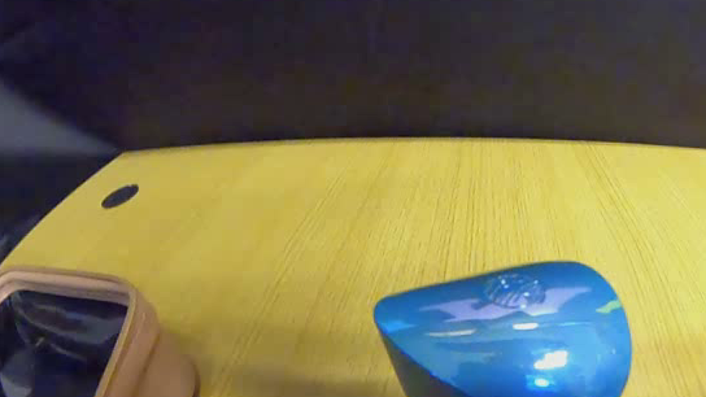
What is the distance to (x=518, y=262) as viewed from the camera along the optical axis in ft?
0.880

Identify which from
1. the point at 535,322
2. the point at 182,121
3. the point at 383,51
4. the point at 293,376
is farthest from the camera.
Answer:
the point at 182,121

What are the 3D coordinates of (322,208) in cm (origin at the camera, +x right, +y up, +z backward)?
(-2.7, -0.9, -37.0)

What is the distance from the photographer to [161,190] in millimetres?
464

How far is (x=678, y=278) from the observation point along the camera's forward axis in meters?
0.218

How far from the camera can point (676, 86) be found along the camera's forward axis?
0.319 metres

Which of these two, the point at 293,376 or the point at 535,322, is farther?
the point at 293,376

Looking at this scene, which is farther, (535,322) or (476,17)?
(476,17)

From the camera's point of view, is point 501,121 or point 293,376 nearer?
point 293,376

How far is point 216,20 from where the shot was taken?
370 mm

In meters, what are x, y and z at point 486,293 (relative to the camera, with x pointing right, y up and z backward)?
(0.025, -0.021, -0.076)

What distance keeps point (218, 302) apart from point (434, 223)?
17.9 cm

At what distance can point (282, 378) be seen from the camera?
22.3 cm

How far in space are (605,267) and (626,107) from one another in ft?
0.738

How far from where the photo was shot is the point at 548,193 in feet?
1.094

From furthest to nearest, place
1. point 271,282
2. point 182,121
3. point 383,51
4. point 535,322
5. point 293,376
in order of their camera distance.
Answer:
point 182,121
point 383,51
point 271,282
point 293,376
point 535,322

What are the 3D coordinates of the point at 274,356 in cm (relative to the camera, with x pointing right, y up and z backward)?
(-5.5, -10.3, -23.8)

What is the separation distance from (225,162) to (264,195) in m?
0.110

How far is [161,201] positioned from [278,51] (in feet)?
0.706

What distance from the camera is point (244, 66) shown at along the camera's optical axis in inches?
16.11

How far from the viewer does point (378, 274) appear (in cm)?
28.5

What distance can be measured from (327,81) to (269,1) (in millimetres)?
113
